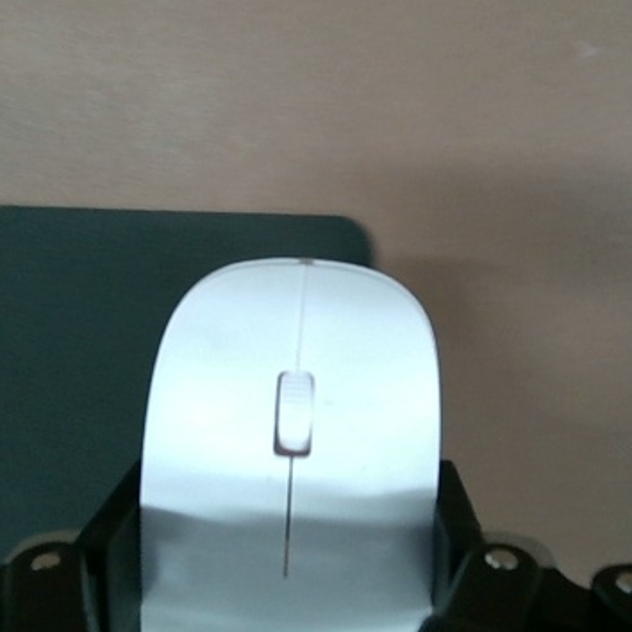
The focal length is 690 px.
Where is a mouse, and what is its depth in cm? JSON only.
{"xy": [291, 422], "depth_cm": 12.4}
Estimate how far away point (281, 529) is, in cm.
12.3
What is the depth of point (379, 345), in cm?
12.8
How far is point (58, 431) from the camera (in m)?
0.21
